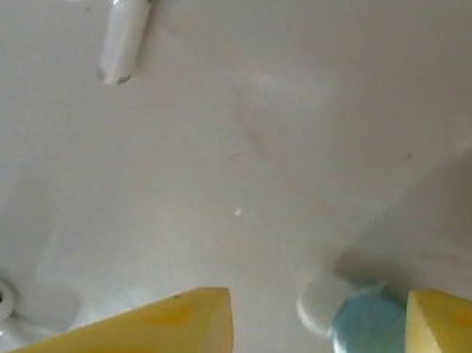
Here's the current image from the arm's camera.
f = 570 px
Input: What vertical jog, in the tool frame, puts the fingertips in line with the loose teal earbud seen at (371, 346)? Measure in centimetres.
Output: Target offset 1.6 cm down.
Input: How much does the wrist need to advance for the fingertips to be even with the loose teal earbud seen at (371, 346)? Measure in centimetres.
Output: 0.7 cm in the pointing direction.
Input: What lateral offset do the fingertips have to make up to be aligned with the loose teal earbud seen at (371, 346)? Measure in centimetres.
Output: It's 1.0 cm right.
